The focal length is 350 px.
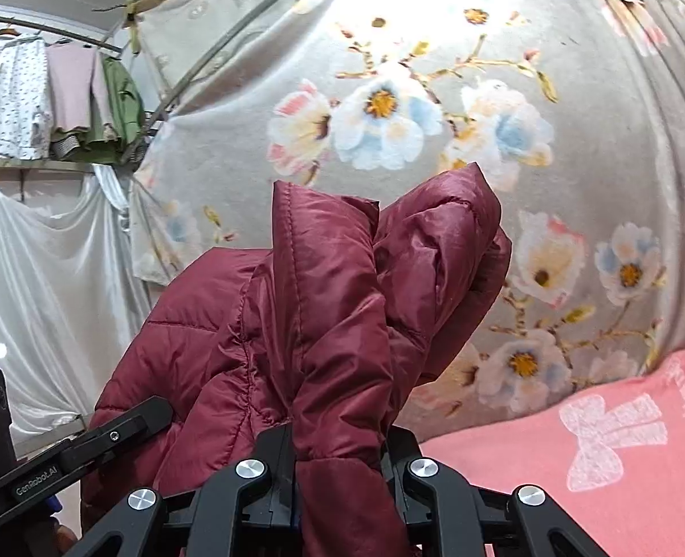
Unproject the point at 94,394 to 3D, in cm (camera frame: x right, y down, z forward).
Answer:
(-66.7, 29.3, 74.0)

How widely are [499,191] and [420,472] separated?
0.654 metres

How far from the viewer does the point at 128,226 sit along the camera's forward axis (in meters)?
1.005

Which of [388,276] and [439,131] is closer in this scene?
[388,276]

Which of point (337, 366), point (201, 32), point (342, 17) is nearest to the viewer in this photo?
point (337, 366)

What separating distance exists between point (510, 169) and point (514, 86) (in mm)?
177

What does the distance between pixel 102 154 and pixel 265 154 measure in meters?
0.769

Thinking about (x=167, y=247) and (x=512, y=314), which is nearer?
(x=512, y=314)

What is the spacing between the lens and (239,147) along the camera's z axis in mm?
790

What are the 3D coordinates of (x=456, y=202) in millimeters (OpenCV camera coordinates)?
(41, -28, 123)

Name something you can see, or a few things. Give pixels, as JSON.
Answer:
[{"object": "white drape", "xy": [17, 285]}, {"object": "pink blanket", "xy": [644, 444]}]

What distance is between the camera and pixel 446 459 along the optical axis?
0.691m

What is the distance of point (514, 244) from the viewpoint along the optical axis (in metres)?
0.630

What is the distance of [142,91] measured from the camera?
4.037ft

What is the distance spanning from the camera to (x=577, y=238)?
0.583 metres

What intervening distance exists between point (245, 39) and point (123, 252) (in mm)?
749

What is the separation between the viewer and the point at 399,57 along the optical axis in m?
0.626

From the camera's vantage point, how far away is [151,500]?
0.058 metres
